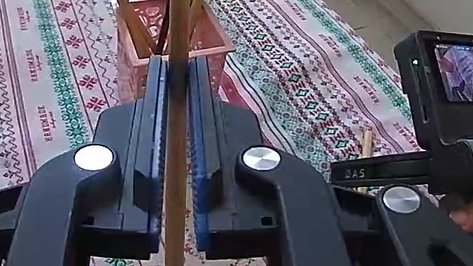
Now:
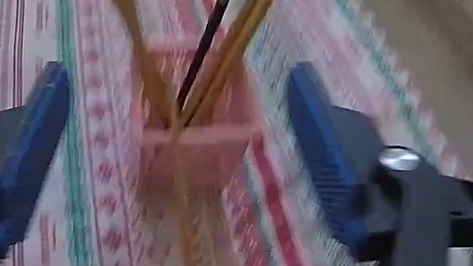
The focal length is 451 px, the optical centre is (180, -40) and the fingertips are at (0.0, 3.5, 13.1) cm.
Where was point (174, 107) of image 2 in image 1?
[156, 45]
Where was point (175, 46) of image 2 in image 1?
out of view
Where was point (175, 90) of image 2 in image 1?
[154, 35]
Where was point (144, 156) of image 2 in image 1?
[135, 82]
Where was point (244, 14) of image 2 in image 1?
out of view
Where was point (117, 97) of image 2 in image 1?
[102, 68]
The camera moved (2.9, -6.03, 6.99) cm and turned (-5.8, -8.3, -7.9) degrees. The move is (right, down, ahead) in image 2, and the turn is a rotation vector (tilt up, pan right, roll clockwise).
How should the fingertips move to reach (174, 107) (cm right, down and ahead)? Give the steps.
Match in image 1: (156, 45)
Lens distortion: small
With the camera's turn undone = (156, 45) rotated by (5.8, 8.3, 7.9) degrees = (213, -1)
Parallax in y = -1 - 107 = -108 px
Pixels from centre = -1 - (-40) = 39 px
Depth = (focal length × move down - pixels from centre × move ahead) / parallax = (451 × (-6.03) - 39 × 6.99) / (-108) = (-2719.53 - 272.61) / (-108) = -2992.14 / (-108) = 27.7 cm
Right of the camera ≈ -0.4 cm
Down from the camera ≈ 9.3 cm
From the fingertips = (right, down, depth) - fingertips = (-0.4, 9.3, 27.7) - (0.0, 3.5, 13.1) = (-0.4, 5.8, 14.6) cm
Between the fingers? no
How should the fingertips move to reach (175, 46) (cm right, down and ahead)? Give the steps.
Match in image 1: out of view, so can't triangulate
Depth by eye ≈ 29.6 cm
Right of the camera = (x - centre x) × depth / focal length = (175 - 180) × 29.6 / 451 = -0.3 cm
Down from the camera = (y - centre y) × depth / focal length = (46 - (-40)) × 29.6 / 451 = 5.6 cm
From the fingertips = (right, down, depth) - fingertips = (-0.3, 5.6, 29.6) - (0.0, 3.5, 13.1) = (-0.3, 2.1, 16.5) cm
Between the fingers? no
